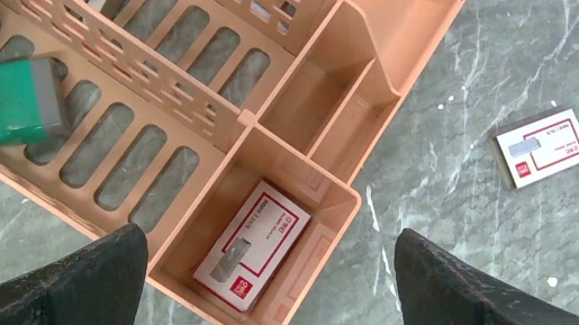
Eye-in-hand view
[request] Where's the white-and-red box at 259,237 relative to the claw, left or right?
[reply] left
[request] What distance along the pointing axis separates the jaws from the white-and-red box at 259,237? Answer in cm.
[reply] 7.2
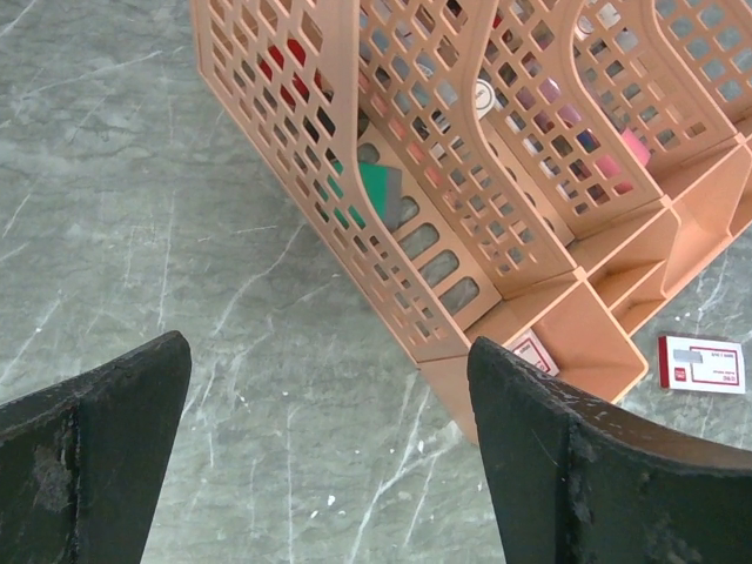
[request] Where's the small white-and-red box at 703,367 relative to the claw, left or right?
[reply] right
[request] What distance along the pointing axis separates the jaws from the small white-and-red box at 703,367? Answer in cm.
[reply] 11.3
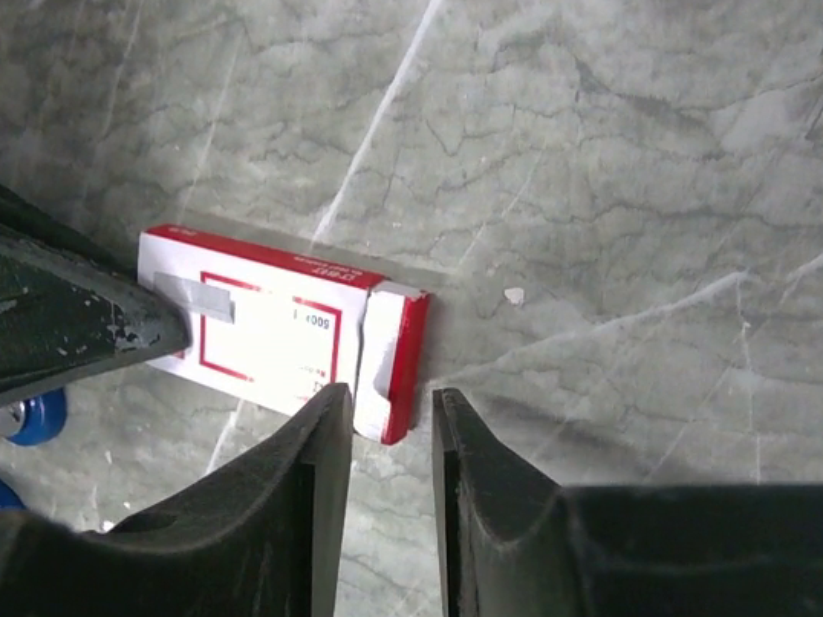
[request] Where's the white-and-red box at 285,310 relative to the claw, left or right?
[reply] left
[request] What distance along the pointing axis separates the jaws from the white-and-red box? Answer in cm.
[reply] 2.5
